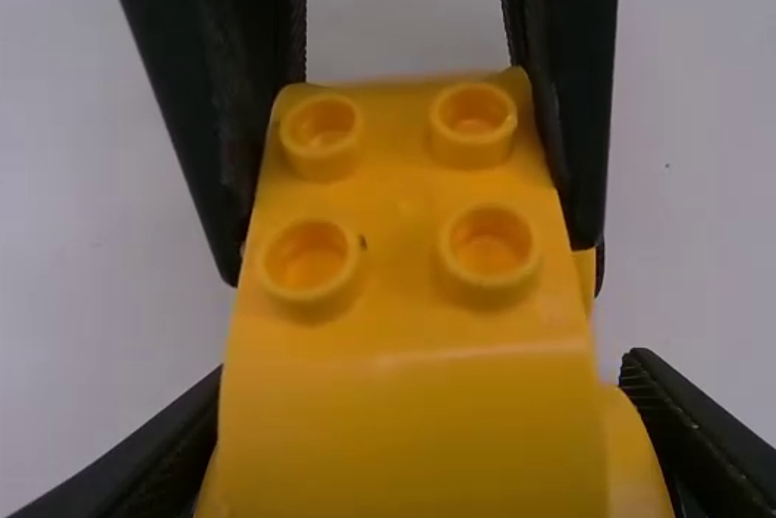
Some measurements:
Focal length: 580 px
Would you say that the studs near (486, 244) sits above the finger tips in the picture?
yep
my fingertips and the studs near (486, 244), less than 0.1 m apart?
yep
